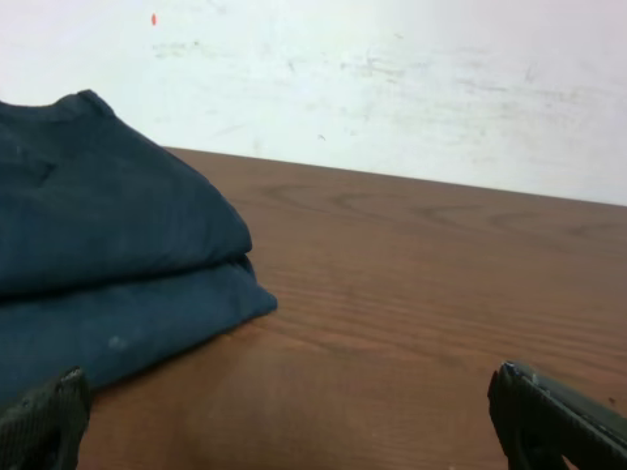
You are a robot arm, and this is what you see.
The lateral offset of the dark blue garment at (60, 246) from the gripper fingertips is five inches left.
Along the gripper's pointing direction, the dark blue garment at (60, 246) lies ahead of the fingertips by five inches.
